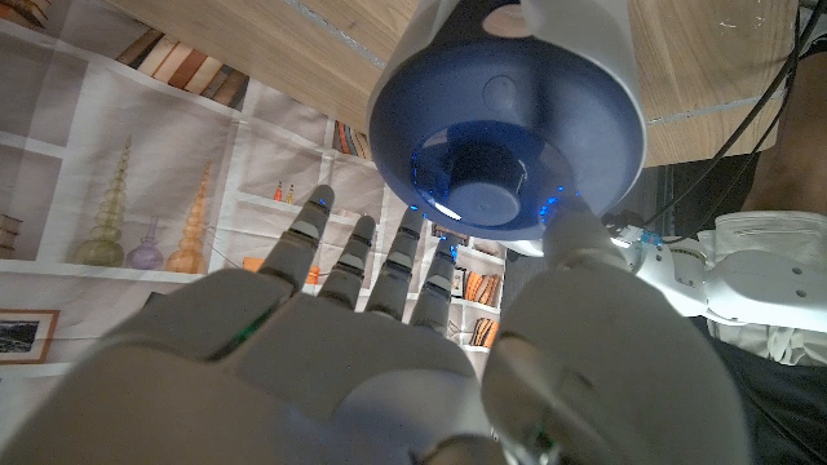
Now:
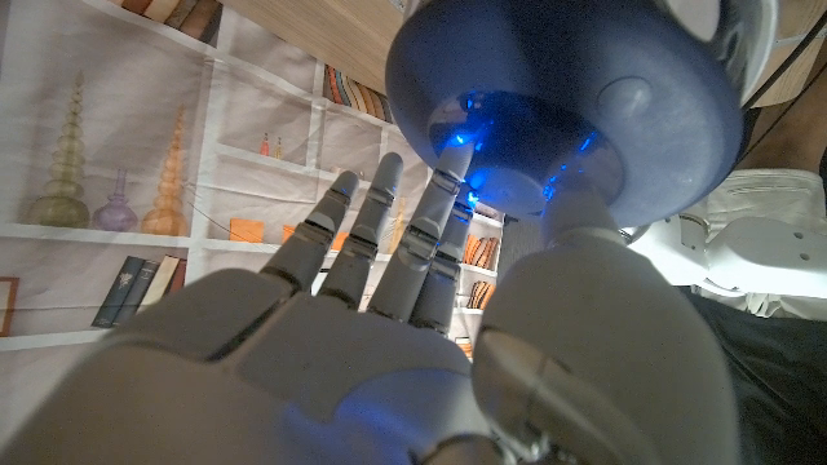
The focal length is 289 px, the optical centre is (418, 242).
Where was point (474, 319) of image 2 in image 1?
[478, 355]
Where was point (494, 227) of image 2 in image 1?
[496, 265]
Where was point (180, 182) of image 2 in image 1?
[202, 226]
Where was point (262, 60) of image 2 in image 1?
[280, 119]
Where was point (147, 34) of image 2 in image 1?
[186, 104]
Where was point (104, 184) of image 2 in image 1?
[138, 228]
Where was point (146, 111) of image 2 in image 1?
[179, 166]
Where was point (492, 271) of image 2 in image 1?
[496, 308]
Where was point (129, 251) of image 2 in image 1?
[154, 287]
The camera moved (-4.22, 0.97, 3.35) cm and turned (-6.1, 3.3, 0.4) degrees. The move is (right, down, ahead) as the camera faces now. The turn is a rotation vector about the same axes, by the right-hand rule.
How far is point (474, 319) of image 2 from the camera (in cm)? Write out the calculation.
Same point in image 1: (478, 355)
Lens distortion: small, but non-square pixels can throw off triangulation
Depth by eye ≈ 100.4 cm
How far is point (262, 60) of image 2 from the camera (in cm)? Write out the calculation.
Same point in image 1: (280, 119)
Lens distortion: small, but non-square pixels can throw off triangulation
Depth by eye ≈ 55.9 cm
